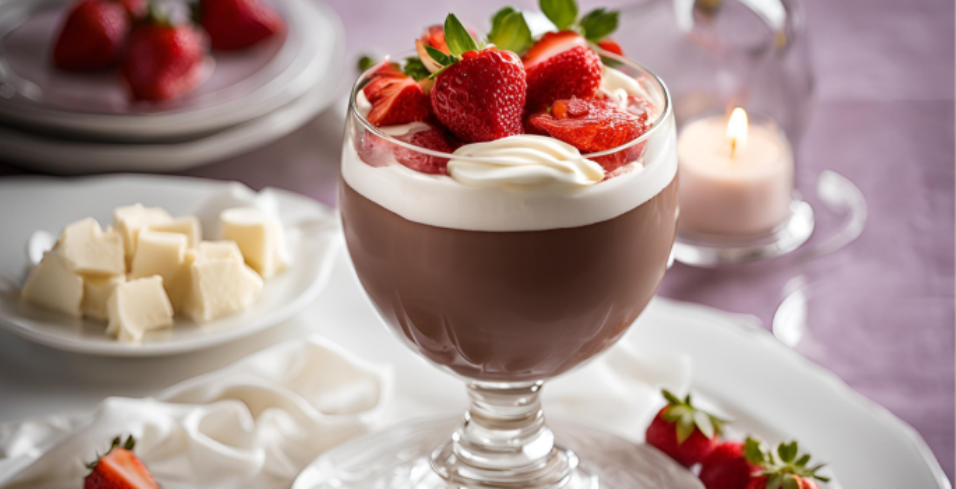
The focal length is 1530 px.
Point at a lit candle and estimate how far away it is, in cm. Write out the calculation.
Location: (734, 176)
Opposite edges: (734, 109), (737, 235)
Size in the image = √((737 − 734)² + (235 − 109)²) = 126 px
True size ≈ 5.4 cm
Distance from the camera = focal length × true size / size in the image = 1530 × 5.4 / 126 = 65.6 cm
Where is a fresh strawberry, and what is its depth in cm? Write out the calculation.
Location: (477, 87)
Opposite edges: (446, 20), (501, 137)
Size in the image = √((501 − 446)² + (137 − 20)²) = 129 px
True size ≈ 3.4 cm
Distance from the camera = focal length × true size / size in the image = 1530 × 3.4 / 129 = 40.3 cm
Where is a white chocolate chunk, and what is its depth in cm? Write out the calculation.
Location: (221, 288)
Opposite edges: (186, 302), (260, 277)
Size in the image = √((260 − 186)² + (302 − 277)²) = 78 px
True size ≈ 2.7 cm
Distance from the camera = focal length × true size / size in the image = 1530 × 2.7 / 78 = 53.0 cm
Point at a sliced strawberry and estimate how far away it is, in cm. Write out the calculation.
Location: (590, 125)
Opposite edges: (531, 119), (646, 129)
Size in the image = √((646 − 531)² + (129 − 119)²) = 115 px
True size ≈ 3.0 cm
Distance from the camera = focal length × true size / size in the image = 1530 × 3.0 / 115 = 39.9 cm
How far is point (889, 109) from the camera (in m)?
0.754
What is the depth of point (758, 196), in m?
0.648
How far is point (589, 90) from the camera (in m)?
0.421
